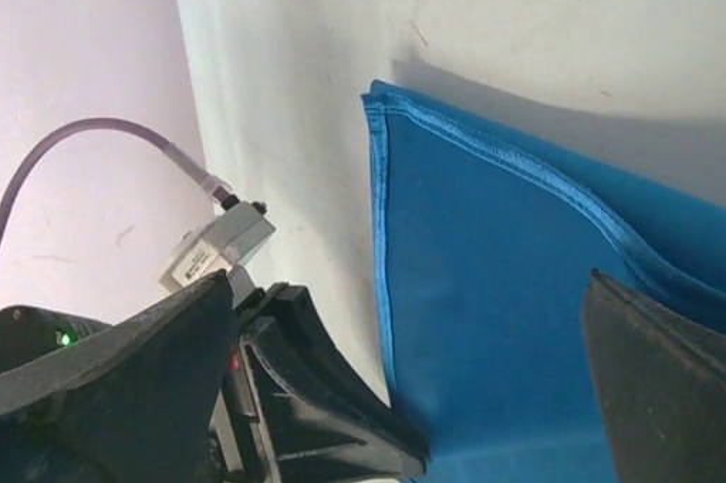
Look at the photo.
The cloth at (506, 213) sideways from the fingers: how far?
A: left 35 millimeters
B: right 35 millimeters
B: right 35 millimeters
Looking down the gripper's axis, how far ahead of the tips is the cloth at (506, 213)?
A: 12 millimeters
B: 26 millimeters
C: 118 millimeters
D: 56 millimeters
D: 56 millimeters
